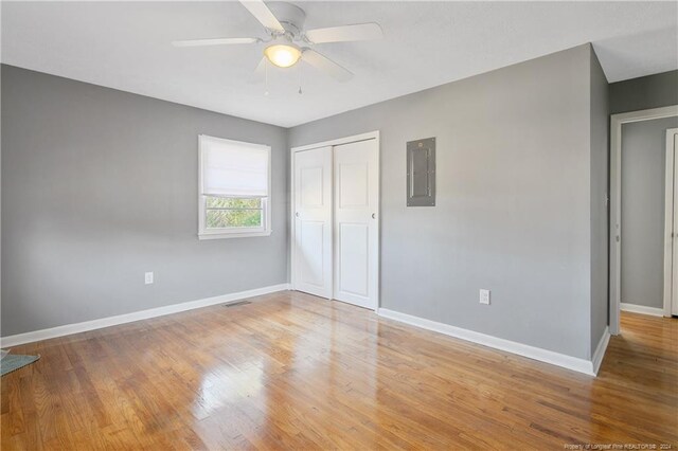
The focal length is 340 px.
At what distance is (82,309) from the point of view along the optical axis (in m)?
3.32

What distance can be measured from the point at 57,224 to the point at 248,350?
2173 mm

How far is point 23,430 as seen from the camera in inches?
72.1

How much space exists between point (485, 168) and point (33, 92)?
413 centimetres

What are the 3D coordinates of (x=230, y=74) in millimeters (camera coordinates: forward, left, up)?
(3072, 990, 1376)

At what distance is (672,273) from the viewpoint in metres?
3.78

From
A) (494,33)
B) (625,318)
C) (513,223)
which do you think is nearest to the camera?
(494,33)

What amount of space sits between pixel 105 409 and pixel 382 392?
5.61 feet

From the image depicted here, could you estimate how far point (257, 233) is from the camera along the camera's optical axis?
15.6 feet

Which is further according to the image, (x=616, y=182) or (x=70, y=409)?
(x=616, y=182)

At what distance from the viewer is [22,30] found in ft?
7.70

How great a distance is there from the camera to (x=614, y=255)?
10.6 feet

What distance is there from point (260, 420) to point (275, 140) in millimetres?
3878

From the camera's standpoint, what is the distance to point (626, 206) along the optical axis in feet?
13.2

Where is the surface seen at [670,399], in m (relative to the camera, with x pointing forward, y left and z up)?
(2.13, -2.09, -1.10)

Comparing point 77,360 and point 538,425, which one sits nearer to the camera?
point 538,425

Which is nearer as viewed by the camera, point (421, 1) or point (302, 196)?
point (421, 1)

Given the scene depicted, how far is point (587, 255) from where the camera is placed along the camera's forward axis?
8.25ft

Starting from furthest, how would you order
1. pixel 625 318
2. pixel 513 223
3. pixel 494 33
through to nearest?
pixel 625 318 > pixel 513 223 > pixel 494 33

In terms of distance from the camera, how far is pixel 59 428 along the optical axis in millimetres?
1856

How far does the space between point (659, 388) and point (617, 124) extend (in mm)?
2320

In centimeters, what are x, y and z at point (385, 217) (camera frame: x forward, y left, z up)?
(386, -53, 9)

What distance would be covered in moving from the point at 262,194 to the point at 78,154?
2099 millimetres
